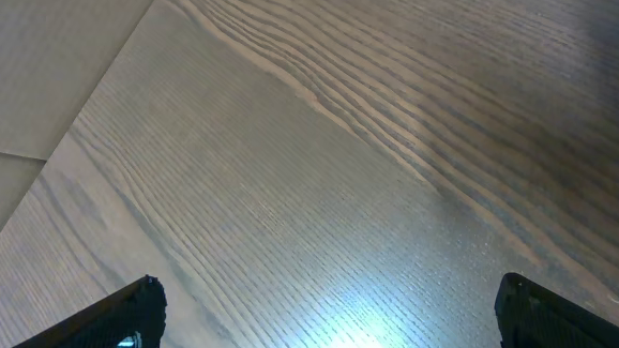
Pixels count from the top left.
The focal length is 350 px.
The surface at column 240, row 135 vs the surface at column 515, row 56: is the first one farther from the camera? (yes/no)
yes
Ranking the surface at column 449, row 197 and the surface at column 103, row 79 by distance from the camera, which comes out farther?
surface at column 103, row 79
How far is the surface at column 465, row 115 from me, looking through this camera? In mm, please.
238
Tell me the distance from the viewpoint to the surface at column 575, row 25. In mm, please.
219
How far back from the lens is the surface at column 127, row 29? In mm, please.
395
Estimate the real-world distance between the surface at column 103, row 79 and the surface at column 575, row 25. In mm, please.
452
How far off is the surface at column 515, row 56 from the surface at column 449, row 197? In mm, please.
107
